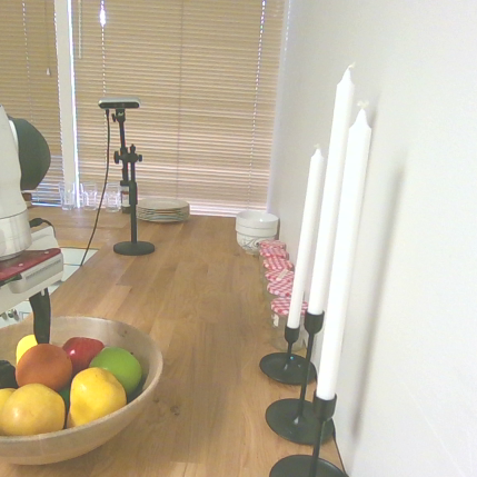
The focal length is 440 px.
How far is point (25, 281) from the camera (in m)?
0.581
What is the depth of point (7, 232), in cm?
51.4
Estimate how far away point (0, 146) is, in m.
0.488
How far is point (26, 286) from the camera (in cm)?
58.4
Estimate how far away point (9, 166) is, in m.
0.501
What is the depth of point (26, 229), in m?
0.540
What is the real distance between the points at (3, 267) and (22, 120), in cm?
21.6
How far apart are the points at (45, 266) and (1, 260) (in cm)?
8.5
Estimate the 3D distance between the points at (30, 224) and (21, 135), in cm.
12.1
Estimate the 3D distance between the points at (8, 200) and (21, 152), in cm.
11.0
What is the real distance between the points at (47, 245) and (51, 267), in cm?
3.4
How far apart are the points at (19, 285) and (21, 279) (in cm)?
0.8
